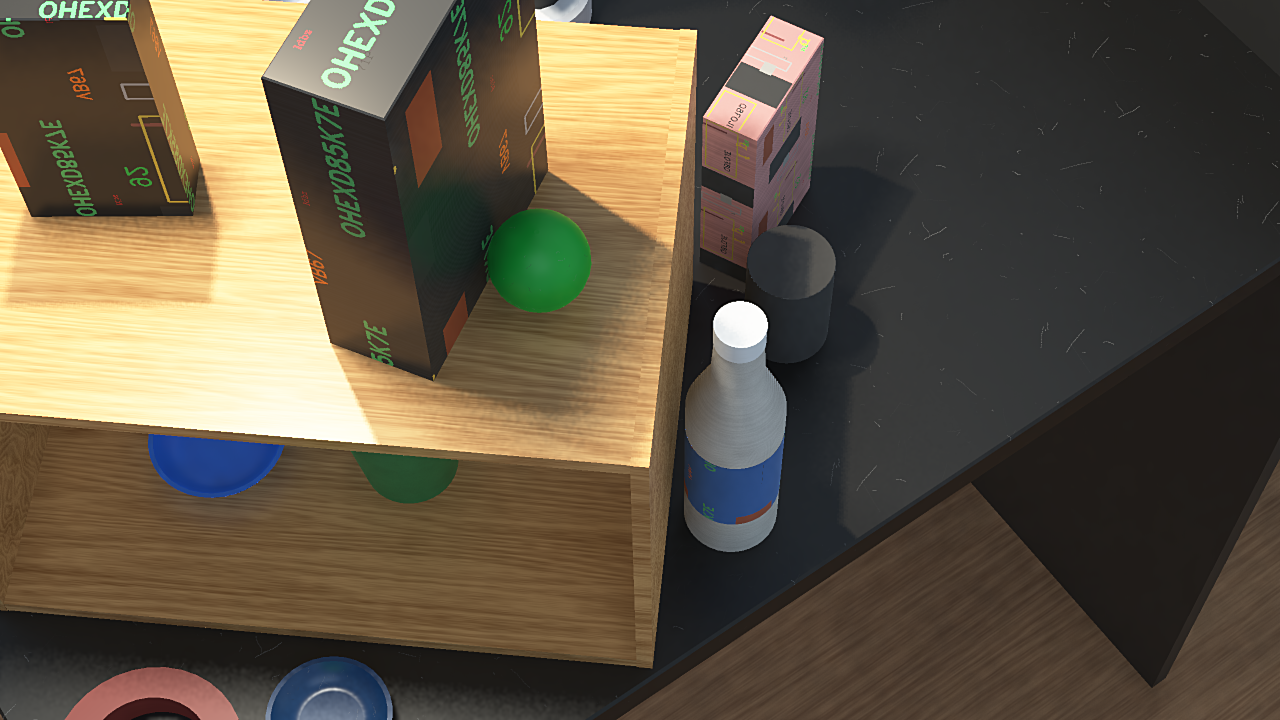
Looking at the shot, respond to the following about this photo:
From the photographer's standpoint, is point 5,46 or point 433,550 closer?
point 5,46

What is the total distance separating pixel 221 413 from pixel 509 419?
0.15 metres

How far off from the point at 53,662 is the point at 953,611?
48.73 inches

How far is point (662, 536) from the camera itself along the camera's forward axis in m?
1.35

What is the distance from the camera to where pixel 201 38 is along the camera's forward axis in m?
1.27

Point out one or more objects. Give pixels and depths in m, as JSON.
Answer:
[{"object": "box", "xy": [407, 160], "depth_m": 0.996}, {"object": "ball", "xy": [539, 260], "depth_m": 1.128}]

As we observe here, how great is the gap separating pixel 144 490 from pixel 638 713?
100.7 cm

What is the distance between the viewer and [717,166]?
1399 millimetres

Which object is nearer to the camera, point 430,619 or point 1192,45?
point 430,619

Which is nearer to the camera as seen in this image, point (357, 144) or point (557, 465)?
point (357, 144)

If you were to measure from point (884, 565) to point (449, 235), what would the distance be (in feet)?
4.57

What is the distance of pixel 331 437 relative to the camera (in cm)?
113.5

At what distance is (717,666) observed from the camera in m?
2.35

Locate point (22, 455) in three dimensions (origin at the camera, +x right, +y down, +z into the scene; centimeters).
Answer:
(-39.1, 6.0, 138.6)

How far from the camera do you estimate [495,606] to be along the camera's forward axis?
136.9 cm

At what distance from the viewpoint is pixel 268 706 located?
133.2cm

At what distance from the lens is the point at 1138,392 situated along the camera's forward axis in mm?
2012

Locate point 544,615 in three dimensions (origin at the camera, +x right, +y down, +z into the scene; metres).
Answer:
(-0.060, 0.159, 1.365)
